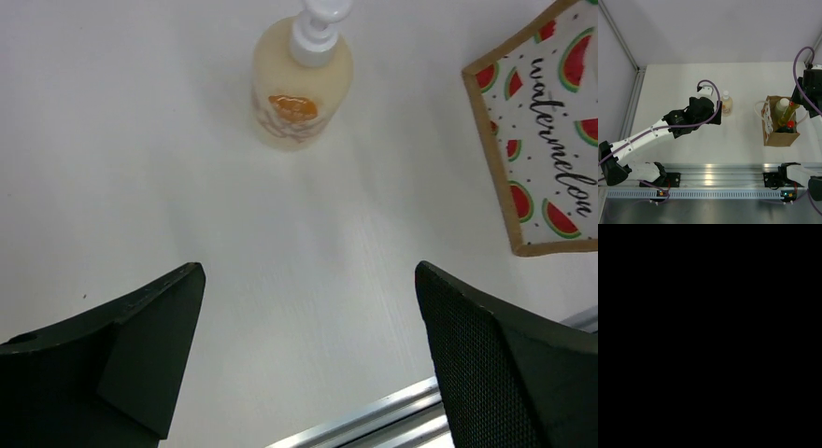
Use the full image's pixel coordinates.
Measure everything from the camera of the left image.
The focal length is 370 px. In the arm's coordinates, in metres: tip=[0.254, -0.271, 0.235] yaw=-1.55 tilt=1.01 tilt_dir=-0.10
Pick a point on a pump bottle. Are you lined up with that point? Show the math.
Pump bottle: at (301, 83)
Spot straight below the gripper: (267, 271)
Error right in the image ≈ 0.013 m
Error up in the image ≈ 0.128 m
Image right, in the arm's axes = (cos(yaw), sin(yaw)) = (cos(-1.55), sin(-1.55)) = (0.021, -1.000)
Image up, in the arm's axes = (-sin(yaw), cos(yaw)) = (1.000, 0.021)
Move = error right × image right + error up × image up = 0.013 × (0.021, -1.000) + 0.128 × (1.000, 0.021) = (0.128, -0.010) m
New position = tip + move = (0.254, -0.271) + (0.128, -0.010) = (0.382, -0.281) m
Distance to move = √(0.128² + (-0.010)²) = 0.128 m
Lined up (within 0.02 m)? 0.128 ≥ 0.02, so no
